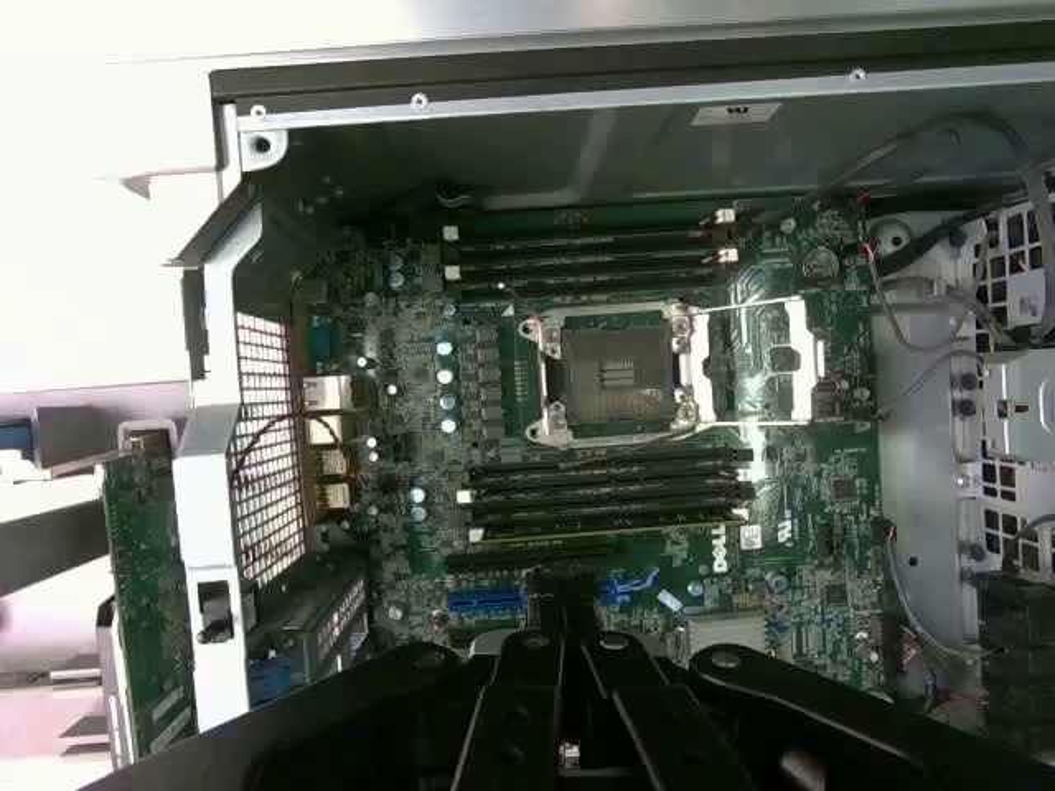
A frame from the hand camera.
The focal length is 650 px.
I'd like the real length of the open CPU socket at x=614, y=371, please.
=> 5.5 inches
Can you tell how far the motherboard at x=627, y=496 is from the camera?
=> 13.8 inches
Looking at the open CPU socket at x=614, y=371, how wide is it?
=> 2.8 inches
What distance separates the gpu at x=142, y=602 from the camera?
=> 11.9 inches
